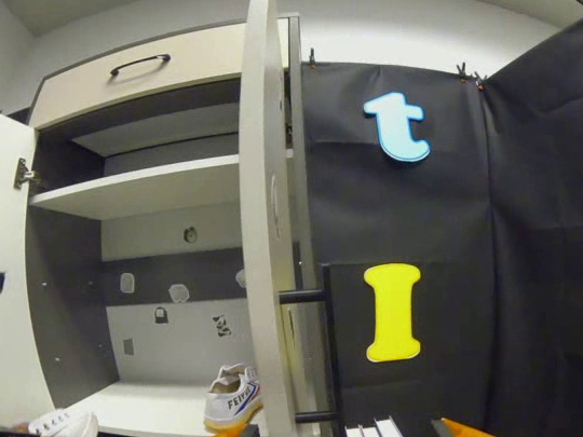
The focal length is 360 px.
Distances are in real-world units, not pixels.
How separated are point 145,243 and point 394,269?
26.62 inches

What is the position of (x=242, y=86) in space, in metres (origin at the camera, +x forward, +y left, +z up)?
(0.217, 0.035, 0.101)

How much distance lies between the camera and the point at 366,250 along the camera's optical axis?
37.77 inches

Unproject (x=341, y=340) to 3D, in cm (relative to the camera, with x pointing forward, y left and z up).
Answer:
(91.4, -13.9, -39.2)

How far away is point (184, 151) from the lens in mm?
792

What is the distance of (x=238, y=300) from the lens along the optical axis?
28.66 inches

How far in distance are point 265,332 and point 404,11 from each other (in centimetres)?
160.8

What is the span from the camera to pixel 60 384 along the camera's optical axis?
18.92 inches

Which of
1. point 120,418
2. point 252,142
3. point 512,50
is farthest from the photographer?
point 512,50

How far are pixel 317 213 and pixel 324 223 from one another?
1.56 inches

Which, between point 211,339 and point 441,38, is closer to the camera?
point 211,339

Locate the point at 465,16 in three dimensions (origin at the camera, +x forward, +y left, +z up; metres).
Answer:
(1.227, -0.758, 1.126)

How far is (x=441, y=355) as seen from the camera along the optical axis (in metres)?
0.898

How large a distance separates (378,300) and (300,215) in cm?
60.4

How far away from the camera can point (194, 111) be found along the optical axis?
62.9cm

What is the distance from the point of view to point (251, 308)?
18.7 centimetres

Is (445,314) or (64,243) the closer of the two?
(64,243)

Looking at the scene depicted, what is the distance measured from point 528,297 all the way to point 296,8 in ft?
4.921

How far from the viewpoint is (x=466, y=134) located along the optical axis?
103.3 centimetres

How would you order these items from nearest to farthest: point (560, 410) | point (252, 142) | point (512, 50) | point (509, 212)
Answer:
point (252, 142) → point (560, 410) → point (509, 212) → point (512, 50)

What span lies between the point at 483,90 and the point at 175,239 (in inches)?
45.59

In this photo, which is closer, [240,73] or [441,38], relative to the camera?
[240,73]

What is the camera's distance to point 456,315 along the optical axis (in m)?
0.918
